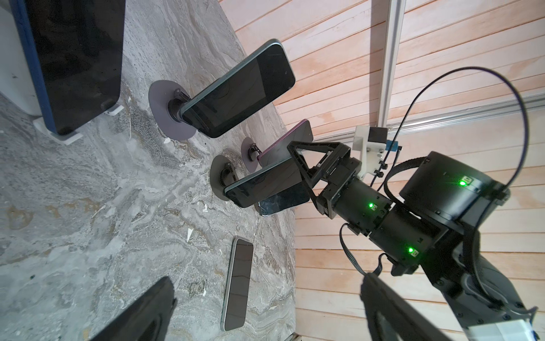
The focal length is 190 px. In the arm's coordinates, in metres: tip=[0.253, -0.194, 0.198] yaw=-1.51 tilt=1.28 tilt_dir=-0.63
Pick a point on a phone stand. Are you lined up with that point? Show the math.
Phone stand: at (167, 95)
Spot straight below the gripper: (71, 274)
Error right in the image ≈ 0.045 m
Error up in the image ≈ 0.220 m
Image right, in the arm's axes = (cos(yaw), sin(yaw)) = (cos(-1.51), sin(-1.51)) = (0.061, -0.998)
Image up, in the arm's axes = (-sin(yaw), cos(yaw)) = (0.998, 0.061)
Move = error right · image right + error up · image up = 0.045 · (0.061, -0.998) + 0.220 · (0.998, 0.061) = (0.222, -0.031) m
Target = tip + move = (0.253, -0.194) + (0.222, -0.031) = (0.475, -0.225) m
Distance to move = √(0.222² + (-0.031)²) = 0.224 m
Lined up (within 0.02 m)? 0.224 ≥ 0.02, so no
